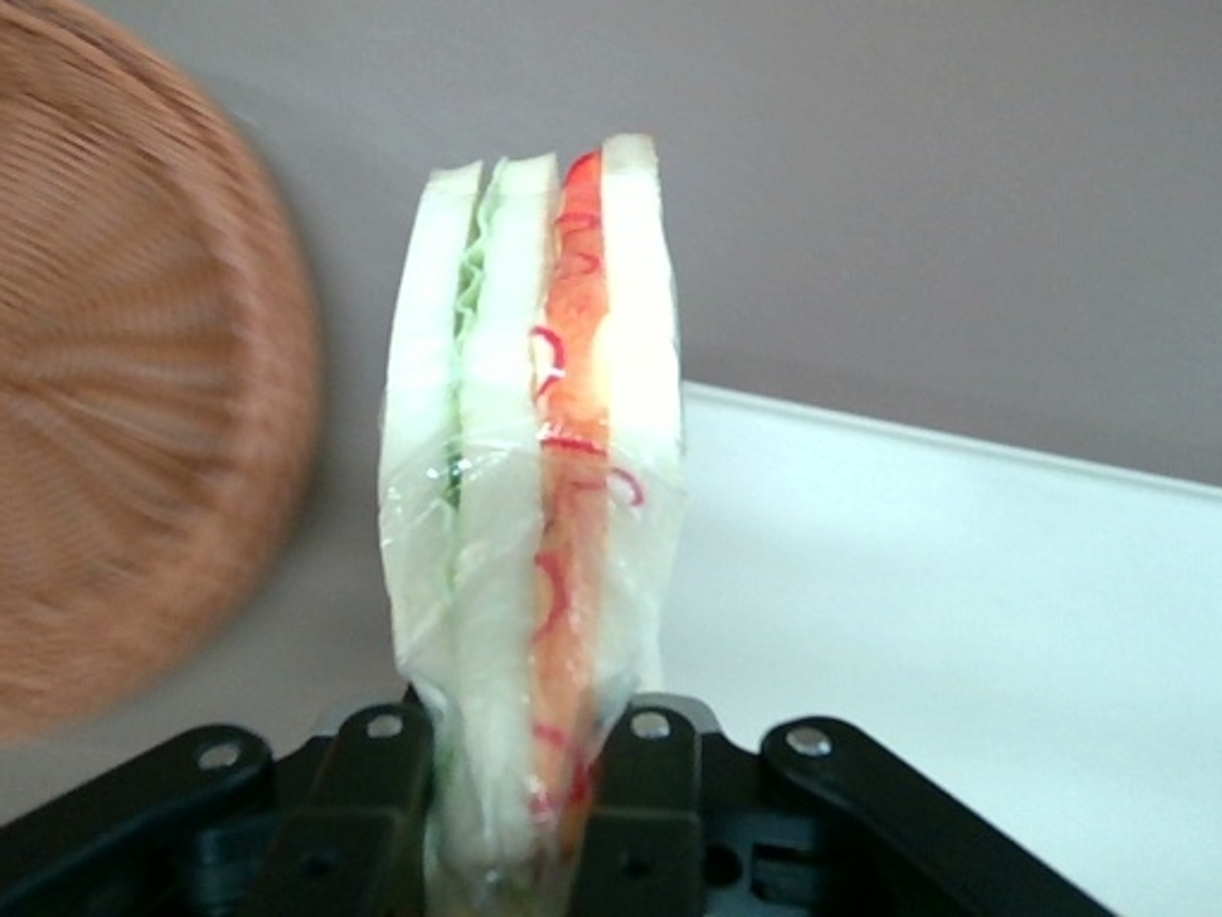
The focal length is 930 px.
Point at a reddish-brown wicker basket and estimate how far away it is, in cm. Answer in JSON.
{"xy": [41, 345], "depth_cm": 38.3}
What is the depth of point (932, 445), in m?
0.436
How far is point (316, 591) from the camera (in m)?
0.410
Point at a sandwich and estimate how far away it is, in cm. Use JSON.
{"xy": [535, 490], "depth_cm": 13.7}
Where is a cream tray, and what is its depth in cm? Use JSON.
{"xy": [1020, 631], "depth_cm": 44.4}
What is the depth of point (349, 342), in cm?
40.7
